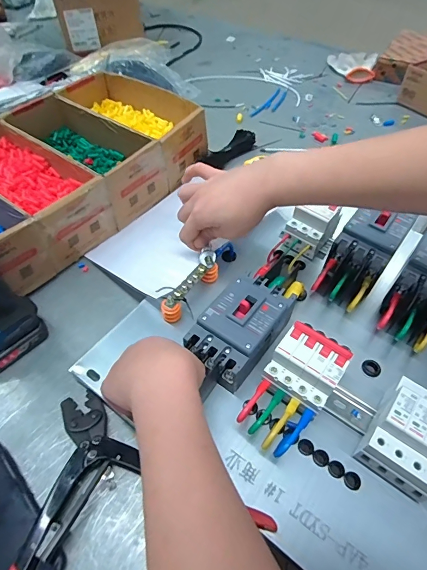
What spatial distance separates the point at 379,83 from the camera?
101.6 cm

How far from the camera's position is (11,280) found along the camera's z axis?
54.2 cm

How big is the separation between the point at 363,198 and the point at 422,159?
6.5 centimetres

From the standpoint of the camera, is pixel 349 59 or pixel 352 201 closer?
pixel 352 201

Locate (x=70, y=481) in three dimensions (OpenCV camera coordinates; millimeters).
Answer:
(-154, 211, 408)

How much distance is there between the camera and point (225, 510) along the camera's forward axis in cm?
24.5

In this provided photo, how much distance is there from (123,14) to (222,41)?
31.5 cm

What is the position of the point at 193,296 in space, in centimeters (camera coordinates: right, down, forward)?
(-2.9, 1.6, 53.8)

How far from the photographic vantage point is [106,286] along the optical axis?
597 millimetres

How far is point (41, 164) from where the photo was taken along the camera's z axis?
0.67 metres

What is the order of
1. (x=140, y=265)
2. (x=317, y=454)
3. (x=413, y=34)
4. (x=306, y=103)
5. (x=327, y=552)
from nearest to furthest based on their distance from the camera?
(x=327, y=552) < (x=317, y=454) < (x=140, y=265) < (x=306, y=103) < (x=413, y=34)

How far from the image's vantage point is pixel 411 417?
36.9 centimetres

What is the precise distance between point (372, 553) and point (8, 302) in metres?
0.48

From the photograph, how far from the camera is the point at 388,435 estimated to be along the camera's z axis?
0.38 m

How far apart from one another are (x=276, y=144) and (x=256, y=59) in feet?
1.58

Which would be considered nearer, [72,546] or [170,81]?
[72,546]

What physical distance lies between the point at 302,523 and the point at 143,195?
1.740ft

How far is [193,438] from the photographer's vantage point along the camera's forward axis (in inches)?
10.85

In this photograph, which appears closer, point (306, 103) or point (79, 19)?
point (306, 103)

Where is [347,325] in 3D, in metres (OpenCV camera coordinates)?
(0.178, 0.053, 0.514)

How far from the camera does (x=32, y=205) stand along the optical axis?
1.938ft

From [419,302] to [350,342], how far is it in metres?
0.10

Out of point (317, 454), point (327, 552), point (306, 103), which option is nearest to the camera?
point (327, 552)
